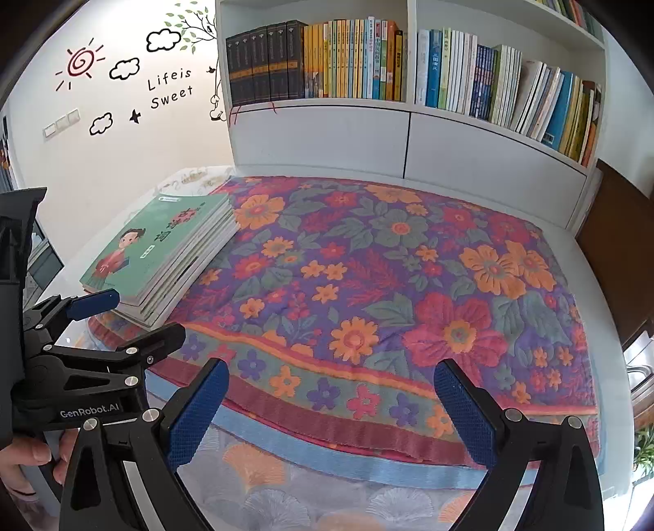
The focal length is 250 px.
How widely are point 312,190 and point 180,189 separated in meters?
0.420

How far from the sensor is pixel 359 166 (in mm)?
570

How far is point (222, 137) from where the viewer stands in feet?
5.932

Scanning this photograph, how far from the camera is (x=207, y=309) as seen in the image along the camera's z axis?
0.274m

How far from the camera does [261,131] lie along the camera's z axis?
562 mm

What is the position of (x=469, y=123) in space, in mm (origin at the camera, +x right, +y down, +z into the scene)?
(302, -358, 394)

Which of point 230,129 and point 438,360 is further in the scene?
point 230,129

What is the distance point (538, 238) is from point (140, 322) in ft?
2.202

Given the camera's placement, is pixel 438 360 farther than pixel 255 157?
No

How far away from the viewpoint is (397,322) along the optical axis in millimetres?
258

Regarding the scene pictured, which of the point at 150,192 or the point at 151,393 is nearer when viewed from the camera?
the point at 151,393

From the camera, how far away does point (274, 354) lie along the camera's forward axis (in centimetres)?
23.6

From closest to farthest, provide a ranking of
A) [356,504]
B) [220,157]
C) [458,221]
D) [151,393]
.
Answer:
1. [356,504]
2. [151,393]
3. [458,221]
4. [220,157]

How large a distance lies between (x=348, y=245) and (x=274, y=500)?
31.7 cm

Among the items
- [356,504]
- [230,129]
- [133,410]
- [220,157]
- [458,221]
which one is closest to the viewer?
[133,410]

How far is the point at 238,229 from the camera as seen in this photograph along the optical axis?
38.8 centimetres

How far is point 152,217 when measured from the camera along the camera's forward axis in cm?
32.5

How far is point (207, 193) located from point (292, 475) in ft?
1.957

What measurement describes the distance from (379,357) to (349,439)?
3.30 inches

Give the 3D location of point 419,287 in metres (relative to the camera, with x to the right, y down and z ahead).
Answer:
(0.109, -0.002, 0.292)

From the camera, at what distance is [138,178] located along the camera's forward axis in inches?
46.81

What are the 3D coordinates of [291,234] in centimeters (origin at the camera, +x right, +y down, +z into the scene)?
(-5.8, -8.2, 37.1)

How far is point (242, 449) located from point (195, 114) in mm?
2197
